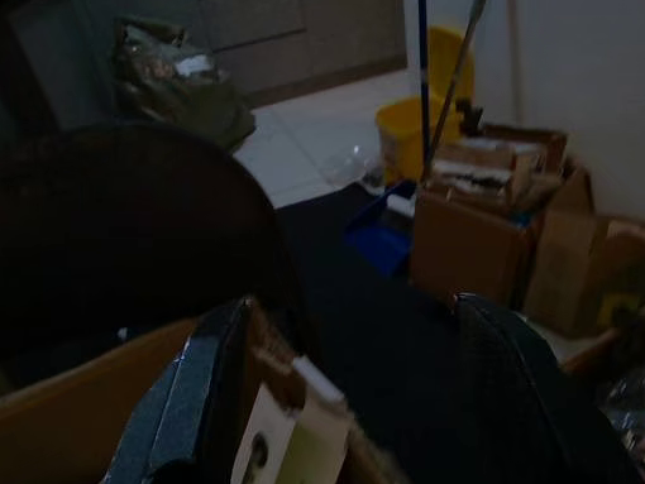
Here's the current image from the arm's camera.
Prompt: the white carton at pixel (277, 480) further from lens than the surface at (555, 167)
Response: no

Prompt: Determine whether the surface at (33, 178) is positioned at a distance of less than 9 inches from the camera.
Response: no

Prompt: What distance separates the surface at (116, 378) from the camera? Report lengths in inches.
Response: 16.0 inches

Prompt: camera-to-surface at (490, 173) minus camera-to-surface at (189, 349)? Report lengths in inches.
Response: 34.5 inches

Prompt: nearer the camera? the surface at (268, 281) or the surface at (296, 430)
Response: the surface at (296, 430)

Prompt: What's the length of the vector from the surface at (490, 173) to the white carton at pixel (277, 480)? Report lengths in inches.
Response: 30.0 inches

